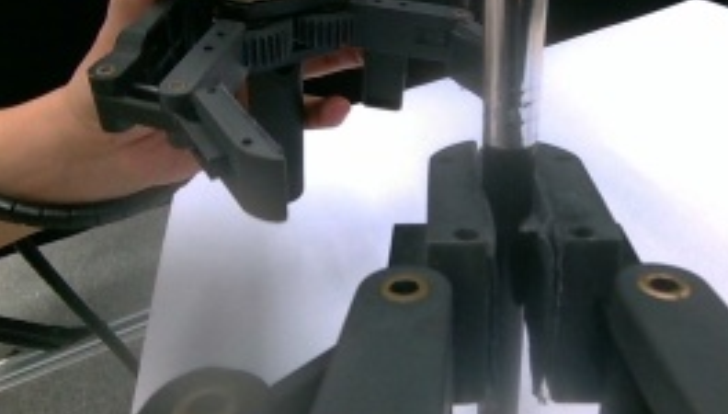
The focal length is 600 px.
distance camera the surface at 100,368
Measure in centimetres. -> 150.2 centimetres, roughly.
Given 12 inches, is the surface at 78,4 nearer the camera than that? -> No.
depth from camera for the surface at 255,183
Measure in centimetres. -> 16.1 centimetres or so.
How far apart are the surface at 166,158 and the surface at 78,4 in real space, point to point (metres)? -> Roughly 0.598 metres.
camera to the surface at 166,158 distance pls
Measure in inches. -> I'd estimate 11.1 inches.
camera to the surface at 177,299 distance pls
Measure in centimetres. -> Estimated at 38.1 centimetres.
